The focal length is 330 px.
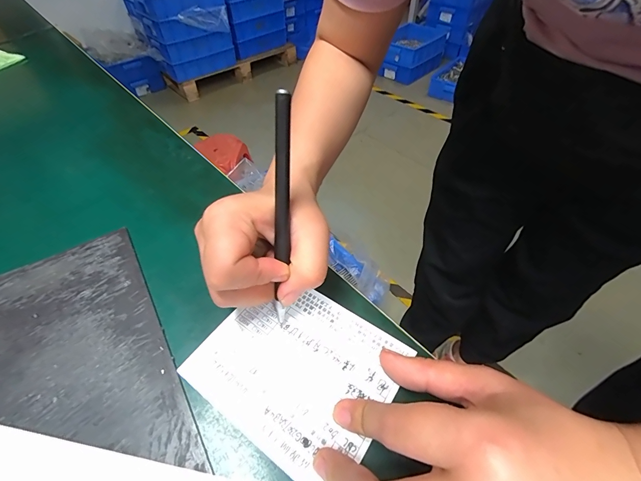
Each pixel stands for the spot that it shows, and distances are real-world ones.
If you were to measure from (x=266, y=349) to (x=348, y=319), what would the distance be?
55 mm

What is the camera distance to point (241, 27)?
1.721m

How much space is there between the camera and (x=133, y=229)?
268 mm

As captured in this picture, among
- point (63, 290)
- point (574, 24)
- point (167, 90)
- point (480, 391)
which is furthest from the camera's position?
point (167, 90)

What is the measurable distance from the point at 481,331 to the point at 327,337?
0.617 metres

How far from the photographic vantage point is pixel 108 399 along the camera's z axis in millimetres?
182

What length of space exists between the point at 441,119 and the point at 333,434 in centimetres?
171.6

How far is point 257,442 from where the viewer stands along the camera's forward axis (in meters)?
0.169

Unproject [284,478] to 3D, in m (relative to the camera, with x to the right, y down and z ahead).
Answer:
(-0.018, 0.115, 0.160)

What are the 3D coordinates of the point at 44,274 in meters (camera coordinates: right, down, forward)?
(-0.201, 0.025, 0.236)

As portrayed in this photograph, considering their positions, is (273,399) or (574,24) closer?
(273,399)

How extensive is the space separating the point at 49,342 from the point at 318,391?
0.171 meters

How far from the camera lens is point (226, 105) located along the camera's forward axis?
6.219 ft

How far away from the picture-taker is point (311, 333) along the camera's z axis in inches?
8.14

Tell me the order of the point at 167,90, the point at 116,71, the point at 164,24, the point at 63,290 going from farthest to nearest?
the point at 167,90
the point at 116,71
the point at 164,24
the point at 63,290

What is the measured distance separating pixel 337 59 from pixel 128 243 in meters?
0.240

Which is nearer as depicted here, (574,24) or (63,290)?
(63,290)

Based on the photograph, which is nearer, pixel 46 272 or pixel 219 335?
pixel 219 335

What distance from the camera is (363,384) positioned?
0.187m

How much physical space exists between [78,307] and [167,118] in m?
1.789

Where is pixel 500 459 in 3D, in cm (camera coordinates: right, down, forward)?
(6.2, 7.6, 11.5)

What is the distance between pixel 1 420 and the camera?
17.4 cm

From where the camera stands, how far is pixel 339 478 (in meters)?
0.137
